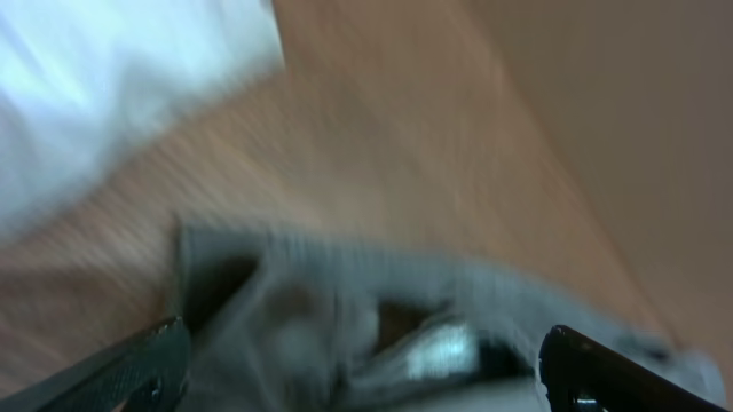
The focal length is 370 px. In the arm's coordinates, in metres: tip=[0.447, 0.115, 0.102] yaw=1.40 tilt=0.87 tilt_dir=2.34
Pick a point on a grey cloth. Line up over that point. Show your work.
Grey cloth: at (283, 325)
Going straight down, the gripper lands at: (236, 312)
Offset right in the image ≈ 0.025 m
Offset up in the image ≈ -0.007 m
Image right, in the arm's axes = (cos(yaw), sin(yaw)) = (cos(1.40), sin(1.40)) = (0.170, 0.985)
Image up, in the arm's axes = (-sin(yaw), cos(yaw)) = (-0.985, 0.170)
Move = offset right * image right + offset up * image up = 0.025 * (0.170, 0.985) + (-0.007) * (-0.985, 0.170) = (0.011, 0.023) m
Target = tip + move = (0.447, 0.115) + (0.011, 0.023) = (0.458, 0.138) m
Distance to move = sqrt(0.011^2 + 0.023^2) = 0.025 m
Lined up before the move (within 0.02 m)? 0.025 >= 0.02, so no
